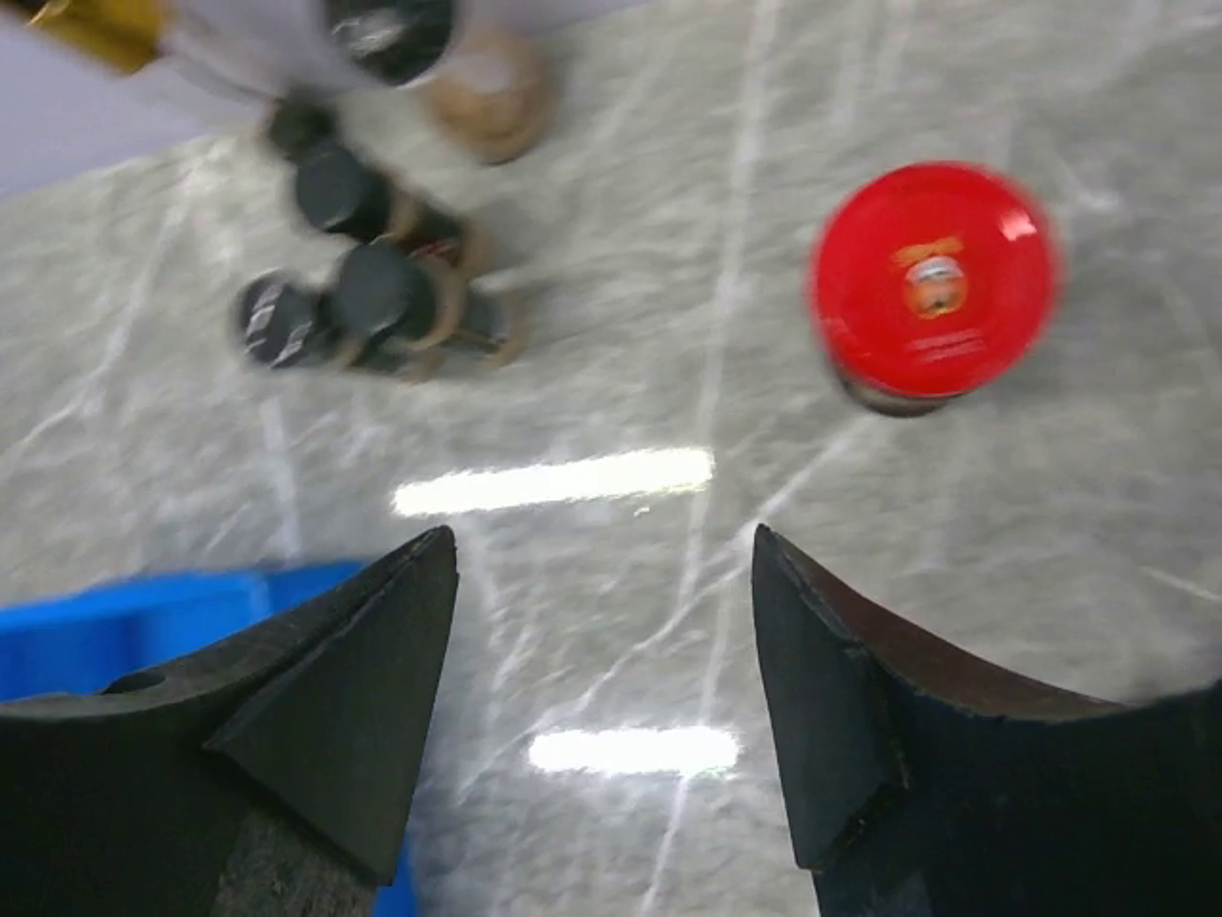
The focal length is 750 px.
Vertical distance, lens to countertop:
36.0 cm
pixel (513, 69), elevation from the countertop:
3.7 cm
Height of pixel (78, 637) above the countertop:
3.3 cm
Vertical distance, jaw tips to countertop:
21.8 cm
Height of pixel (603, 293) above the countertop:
0.0 cm
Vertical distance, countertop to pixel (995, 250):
13.6 cm
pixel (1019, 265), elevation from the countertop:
13.6 cm
